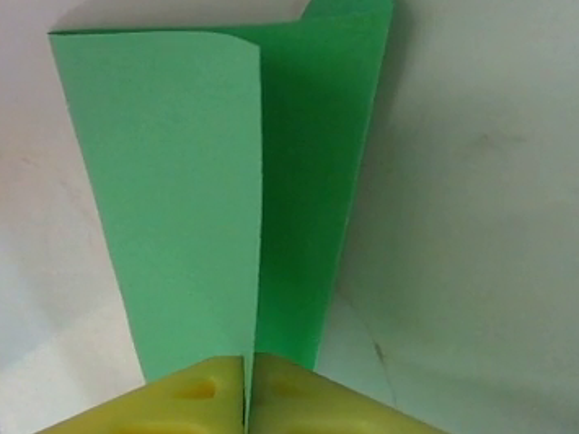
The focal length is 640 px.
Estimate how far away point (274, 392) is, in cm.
7.9
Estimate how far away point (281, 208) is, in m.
0.104
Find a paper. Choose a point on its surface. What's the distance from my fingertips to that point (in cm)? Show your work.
Where the fingertips would meet: pixel (245, 389), depth: about 9.4 cm
Paper: pixel (224, 134), depth: about 10.8 cm
Forward = object depth - fingertip depth = 10.8 - 9.4 = 1.4 cm
Right of the fingertips: about -0.3 cm
Down from the fingertips: about -3.8 cm
Straight-line distance = sqrt(forward^2 + right^2 + down^2) = sqrt(1.4^2 + (-0.3)^2 + (-3.8)^2) = 4.1 cm
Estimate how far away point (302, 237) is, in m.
0.104
